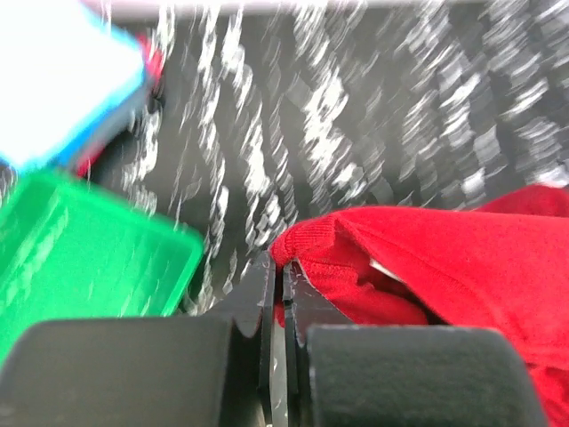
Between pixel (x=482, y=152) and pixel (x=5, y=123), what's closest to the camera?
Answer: Pixel (x=5, y=123).
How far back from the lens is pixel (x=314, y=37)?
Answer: 57.2 centimeters from the camera.
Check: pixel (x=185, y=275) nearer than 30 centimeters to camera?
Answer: No
